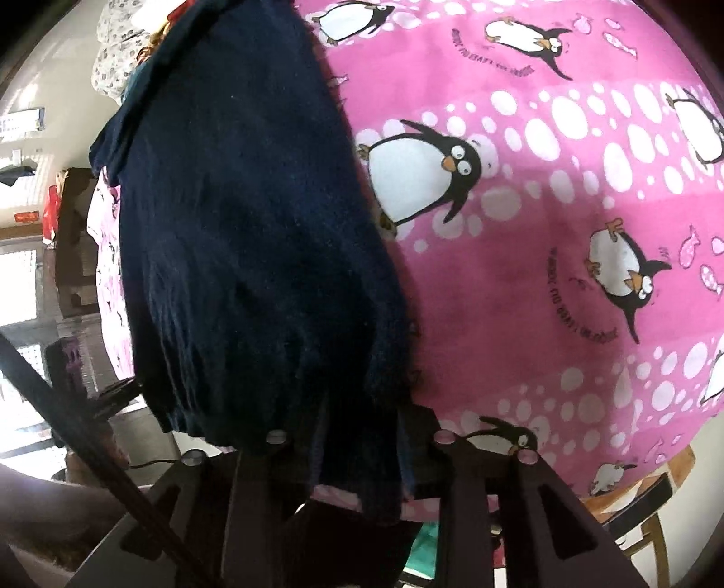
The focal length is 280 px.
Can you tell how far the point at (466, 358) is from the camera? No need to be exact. 4 in
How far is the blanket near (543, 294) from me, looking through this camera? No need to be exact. 4 in
